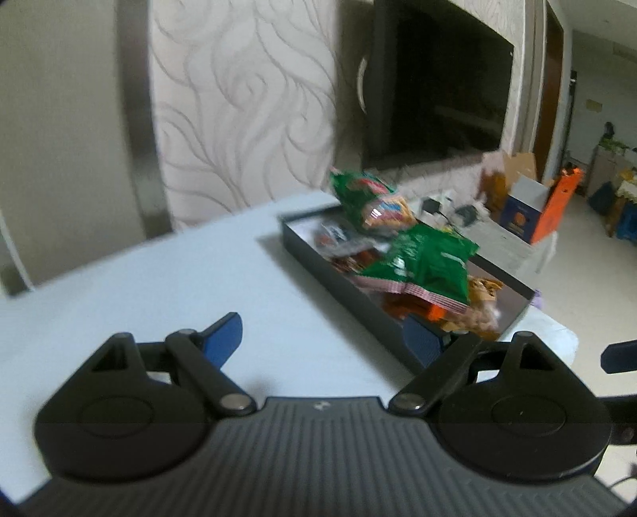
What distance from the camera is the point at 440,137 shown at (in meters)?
0.84

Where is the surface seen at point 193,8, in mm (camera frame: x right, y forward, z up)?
(-235, 369, 428)

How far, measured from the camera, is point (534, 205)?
1.10m

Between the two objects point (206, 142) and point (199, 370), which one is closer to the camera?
point (199, 370)

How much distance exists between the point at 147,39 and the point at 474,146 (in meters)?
1.12

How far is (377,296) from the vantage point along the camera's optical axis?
1.051 feet

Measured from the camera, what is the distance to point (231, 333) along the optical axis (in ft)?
0.41

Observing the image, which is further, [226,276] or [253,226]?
[253,226]

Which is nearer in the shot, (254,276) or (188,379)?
(188,379)

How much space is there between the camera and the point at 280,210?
522 millimetres

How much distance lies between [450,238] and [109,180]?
51.4 cm

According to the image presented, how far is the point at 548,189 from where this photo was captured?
102.4 cm

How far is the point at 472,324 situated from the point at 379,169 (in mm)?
544

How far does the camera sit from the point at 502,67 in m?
0.90

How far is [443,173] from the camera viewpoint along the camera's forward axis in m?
1.09

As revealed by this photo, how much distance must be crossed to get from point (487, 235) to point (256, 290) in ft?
3.96

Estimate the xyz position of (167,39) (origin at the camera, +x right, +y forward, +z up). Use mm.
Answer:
(-275, 375, 363)

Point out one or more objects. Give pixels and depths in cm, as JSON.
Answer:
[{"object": "nearby snack box", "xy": [382, 318], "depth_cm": 26.2}]
